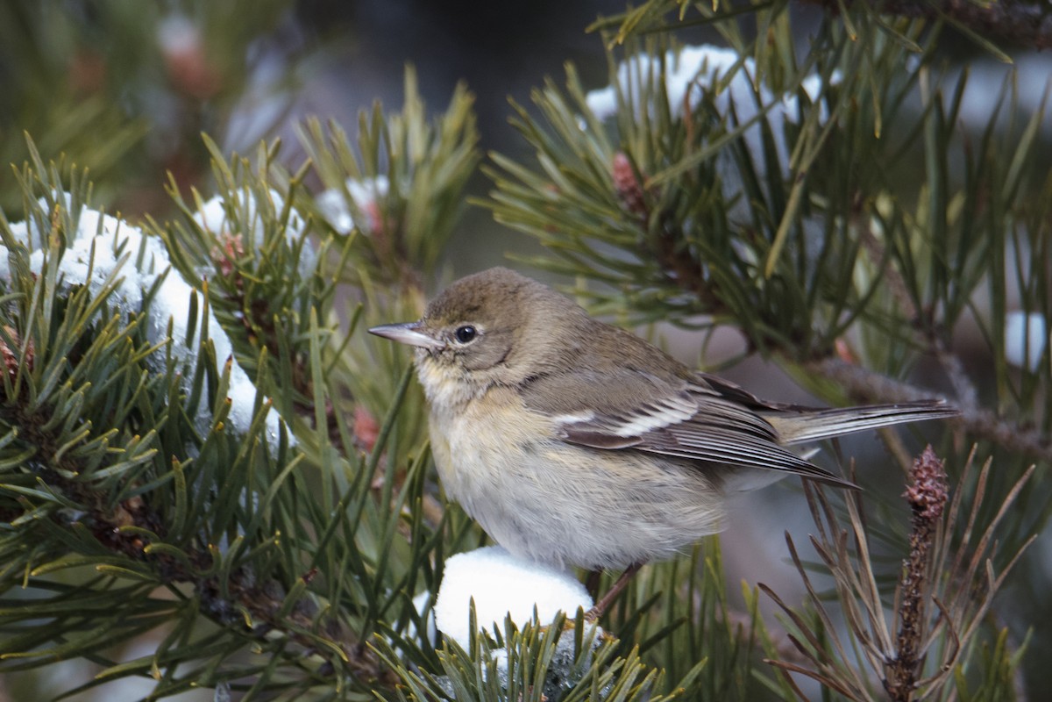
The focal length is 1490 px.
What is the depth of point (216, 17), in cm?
37.2
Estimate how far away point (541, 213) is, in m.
0.299
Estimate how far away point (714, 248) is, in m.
0.290
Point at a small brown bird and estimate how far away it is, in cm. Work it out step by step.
Location: (596, 428)
Edge pixels: (373, 332), (845, 483)
Apparent span = √((845 - 373)² + (483 - 332)²) = 496 px
Actual span ≈ 10.7 cm
Distance from the camera = focal length × actual span / apparent span = 1490 × 10.7 / 496 = 32.1 cm
